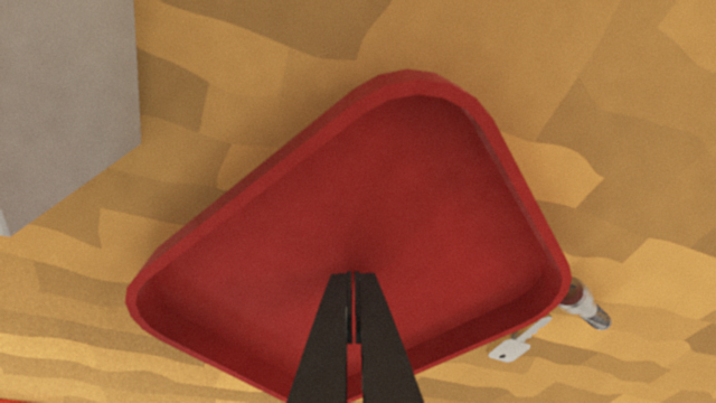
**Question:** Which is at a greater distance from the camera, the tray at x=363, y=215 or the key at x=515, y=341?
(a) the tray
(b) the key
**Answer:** (b)

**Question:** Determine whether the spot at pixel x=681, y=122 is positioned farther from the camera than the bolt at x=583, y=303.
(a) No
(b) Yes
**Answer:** (a)

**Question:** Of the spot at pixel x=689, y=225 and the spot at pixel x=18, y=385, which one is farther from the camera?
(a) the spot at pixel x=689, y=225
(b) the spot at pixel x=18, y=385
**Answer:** (b)

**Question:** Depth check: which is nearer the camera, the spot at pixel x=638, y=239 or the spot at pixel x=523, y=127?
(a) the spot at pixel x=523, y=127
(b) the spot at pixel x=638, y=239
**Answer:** (a)

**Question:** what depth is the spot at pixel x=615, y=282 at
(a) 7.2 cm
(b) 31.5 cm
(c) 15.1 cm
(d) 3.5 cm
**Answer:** (c)

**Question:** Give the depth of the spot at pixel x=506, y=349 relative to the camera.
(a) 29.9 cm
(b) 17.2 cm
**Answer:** (b)

